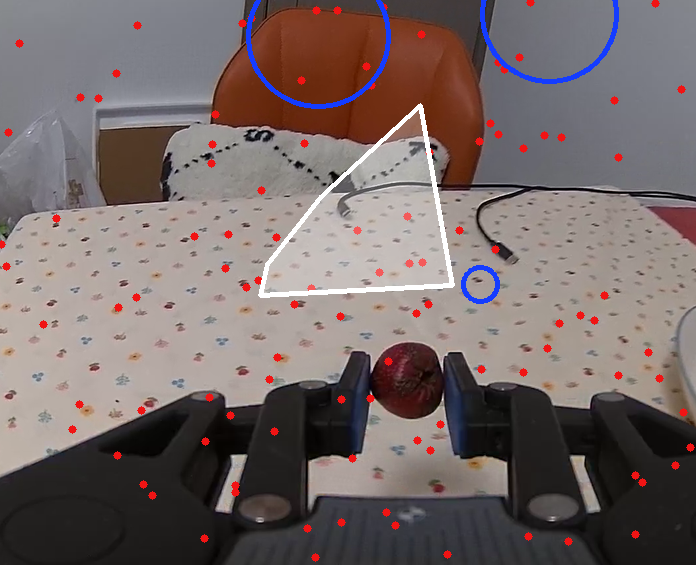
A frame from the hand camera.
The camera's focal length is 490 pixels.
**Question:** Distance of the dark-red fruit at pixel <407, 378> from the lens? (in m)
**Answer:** Looks like 0.138 metres.

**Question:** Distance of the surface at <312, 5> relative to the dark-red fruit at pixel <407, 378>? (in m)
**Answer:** ~1.575 metres

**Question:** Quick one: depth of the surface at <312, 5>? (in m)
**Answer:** That's 1.409 metres.

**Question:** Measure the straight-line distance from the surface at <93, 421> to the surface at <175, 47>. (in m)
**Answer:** Best guess: 1.473 metres.

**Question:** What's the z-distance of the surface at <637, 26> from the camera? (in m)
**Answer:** 0.967 metres.

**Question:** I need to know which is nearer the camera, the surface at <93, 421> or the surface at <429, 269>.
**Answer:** That would be the surface at <93, 421>.

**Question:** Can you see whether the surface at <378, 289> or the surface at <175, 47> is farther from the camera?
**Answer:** It's the surface at <175, 47>.

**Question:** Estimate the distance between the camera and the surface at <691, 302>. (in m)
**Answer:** Maybe 0.370 metres.

